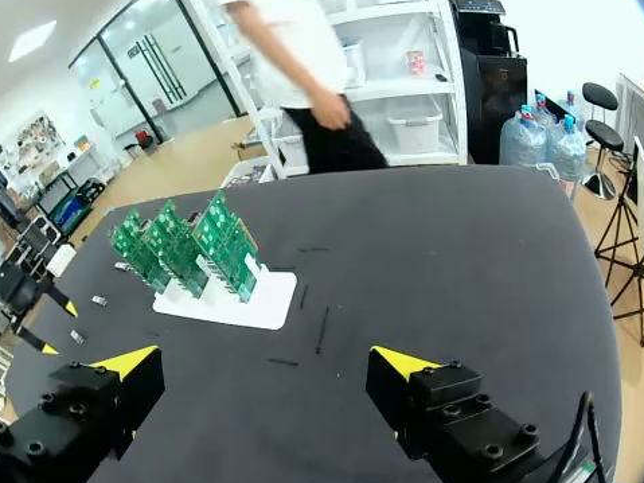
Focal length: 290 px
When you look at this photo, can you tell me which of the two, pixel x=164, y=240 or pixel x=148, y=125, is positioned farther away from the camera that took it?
pixel x=148, y=125
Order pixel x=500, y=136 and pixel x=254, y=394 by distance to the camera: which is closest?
pixel x=254, y=394
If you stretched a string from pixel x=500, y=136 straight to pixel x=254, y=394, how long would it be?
164 centimeters
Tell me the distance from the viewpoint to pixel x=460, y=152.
140 centimeters
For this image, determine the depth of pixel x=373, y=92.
126 centimeters
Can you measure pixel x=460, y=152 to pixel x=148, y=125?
429 centimeters
